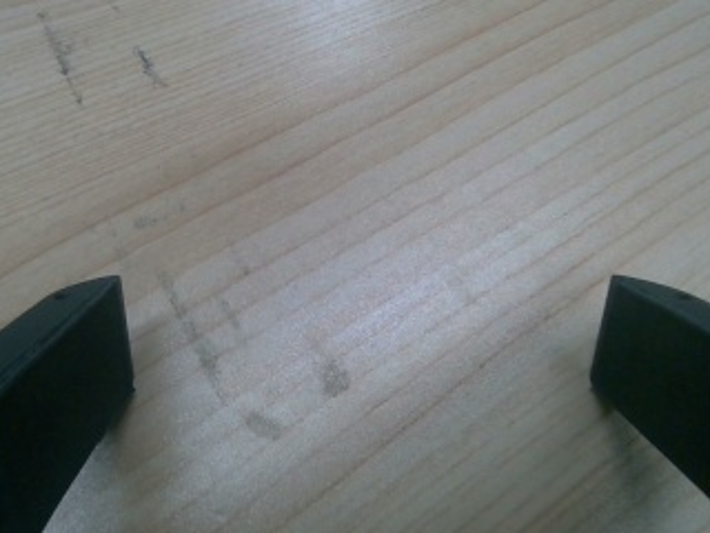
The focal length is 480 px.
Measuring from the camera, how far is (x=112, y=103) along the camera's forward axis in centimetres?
12.3

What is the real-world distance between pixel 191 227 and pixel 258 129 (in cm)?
3.2

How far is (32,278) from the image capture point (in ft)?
0.330

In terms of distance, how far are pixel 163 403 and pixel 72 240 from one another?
0.146 feet

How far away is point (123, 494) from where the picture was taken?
86mm

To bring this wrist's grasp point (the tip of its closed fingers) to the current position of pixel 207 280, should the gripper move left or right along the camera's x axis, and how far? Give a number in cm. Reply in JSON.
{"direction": "left", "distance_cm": 3.3}

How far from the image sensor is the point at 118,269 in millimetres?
103

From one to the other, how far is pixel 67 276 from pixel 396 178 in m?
0.080

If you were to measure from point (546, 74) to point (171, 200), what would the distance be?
10.8 cm

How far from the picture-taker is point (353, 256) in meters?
0.111

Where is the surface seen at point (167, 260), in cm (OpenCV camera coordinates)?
(-4.3, -0.1, 10.5)

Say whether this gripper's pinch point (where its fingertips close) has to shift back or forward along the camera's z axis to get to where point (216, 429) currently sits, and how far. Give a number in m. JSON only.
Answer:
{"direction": "back", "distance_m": 0.021}

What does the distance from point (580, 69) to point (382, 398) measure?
109 mm

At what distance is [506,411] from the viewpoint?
3.91 inches

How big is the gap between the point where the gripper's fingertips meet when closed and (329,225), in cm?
1.7

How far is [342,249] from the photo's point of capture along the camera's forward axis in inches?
4.37

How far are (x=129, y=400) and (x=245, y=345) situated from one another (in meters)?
0.025

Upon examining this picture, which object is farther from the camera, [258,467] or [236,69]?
[236,69]

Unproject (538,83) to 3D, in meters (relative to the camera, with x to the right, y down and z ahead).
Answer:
(0.050, -0.051, 0.138)

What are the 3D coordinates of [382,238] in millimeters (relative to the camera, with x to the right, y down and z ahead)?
(6, -6, 113)

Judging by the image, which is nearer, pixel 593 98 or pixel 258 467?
pixel 258 467

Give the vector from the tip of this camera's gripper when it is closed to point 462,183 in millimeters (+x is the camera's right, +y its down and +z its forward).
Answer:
(27, -27, 9)

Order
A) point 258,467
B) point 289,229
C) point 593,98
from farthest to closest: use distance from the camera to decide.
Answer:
point 593,98 > point 289,229 > point 258,467

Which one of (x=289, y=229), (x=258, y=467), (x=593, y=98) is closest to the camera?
(x=258, y=467)

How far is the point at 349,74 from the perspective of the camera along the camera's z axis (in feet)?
0.438

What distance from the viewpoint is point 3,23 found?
0.133 m
